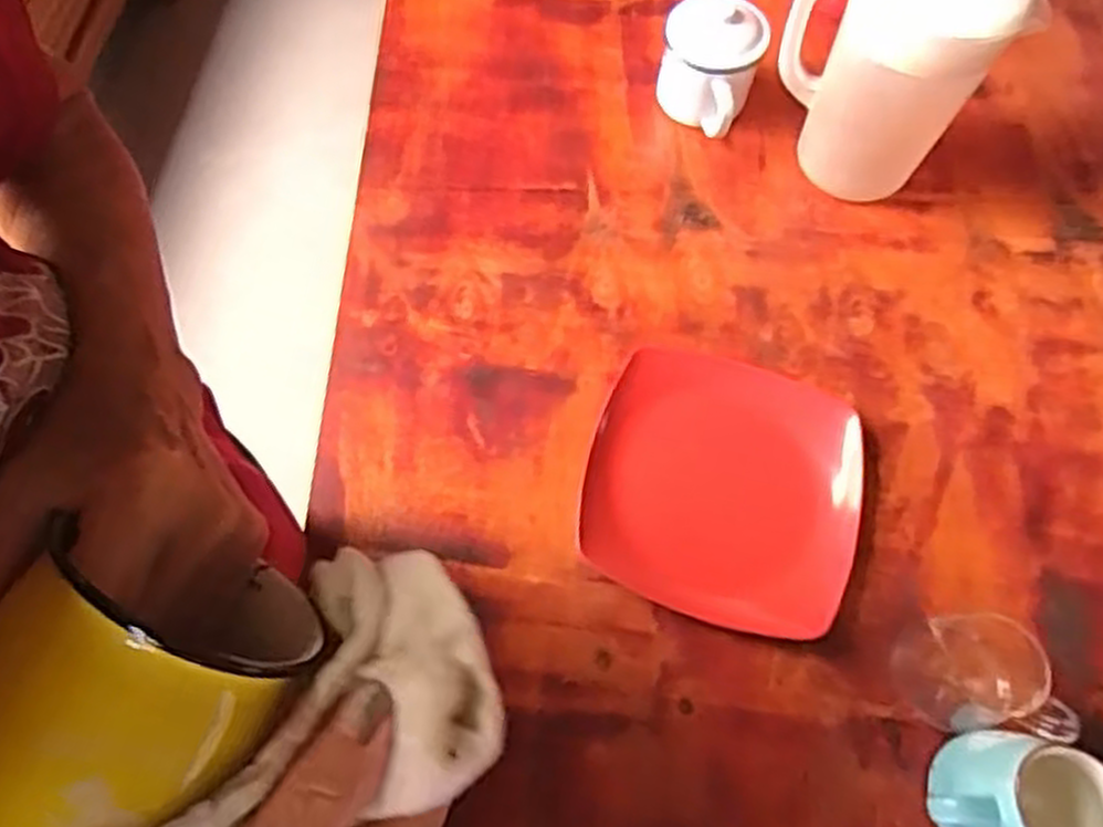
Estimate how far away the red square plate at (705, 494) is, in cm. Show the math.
Edge pixels: (589, 455), (860, 532)
Physical size ≈ 22.4 cm
Apparent size = √((860 - 589)² + (532 - 455)²) = 282 px
Focal length ≈ 880 px
Distance = focal length × physical size / apparent size = 880 × 22.4 / 282 = 69.9 cm
